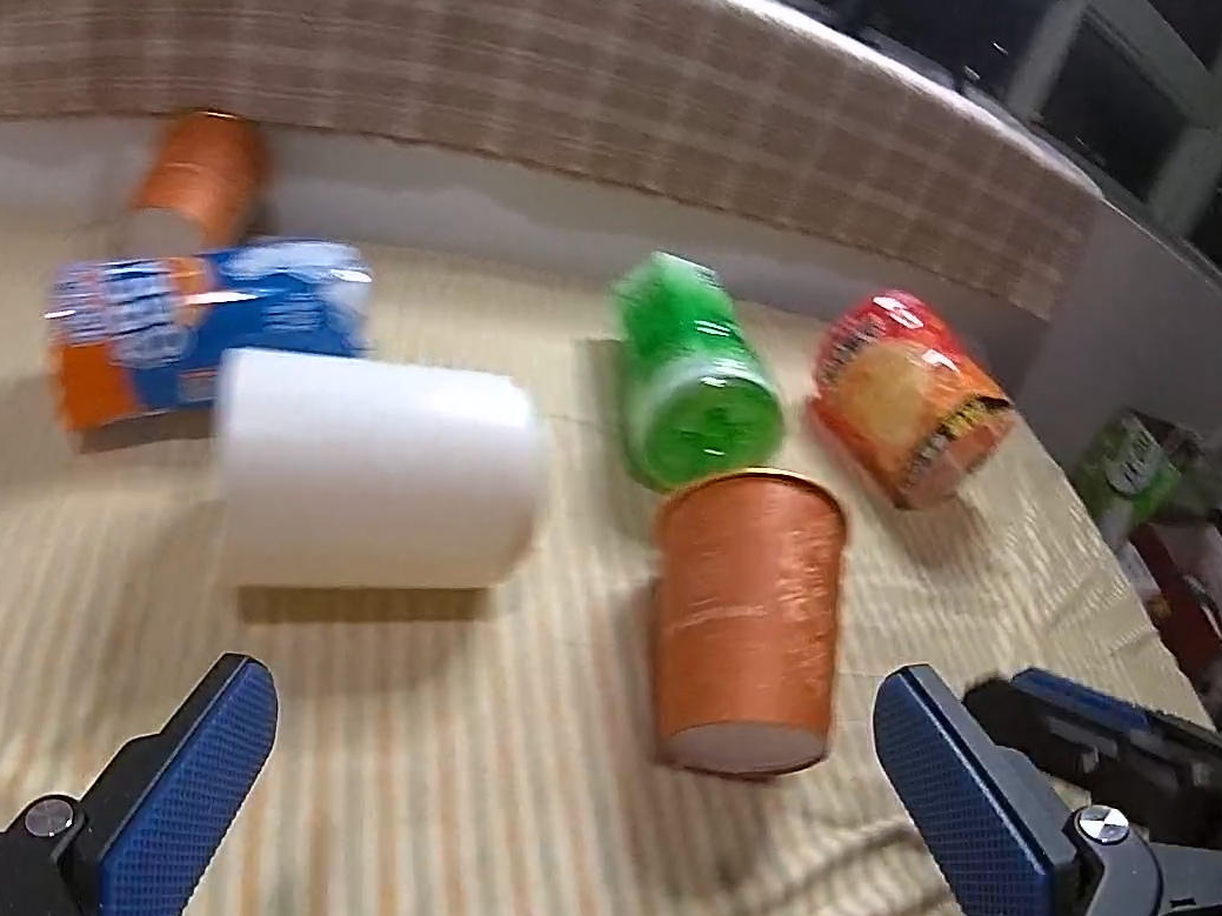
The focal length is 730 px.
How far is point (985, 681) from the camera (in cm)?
15.3
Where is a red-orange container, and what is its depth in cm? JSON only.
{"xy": [209, 176], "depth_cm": 30.3}
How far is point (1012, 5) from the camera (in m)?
1.02
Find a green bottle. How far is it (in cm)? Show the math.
Pixel: (699, 410)
Edges: (621, 382), (750, 346)
Span in the image = √((750 - 621)² + (382 - 346)²) = 134 px
True span ≈ 5.7 cm
Distance from the camera = focal length · true span / span in the image = 730 · 5.7 / 134 = 31.1 cm
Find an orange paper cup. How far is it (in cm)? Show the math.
Pixel: (752, 548)
Edges: (656, 623), (837, 623)
Span in the image = 837 - 656 = 181 px
True span ≈ 5.7 cm
Distance from the camera = focal length · true span / span in the image = 730 · 5.7 / 181 = 23.0 cm
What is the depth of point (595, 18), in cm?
32.7
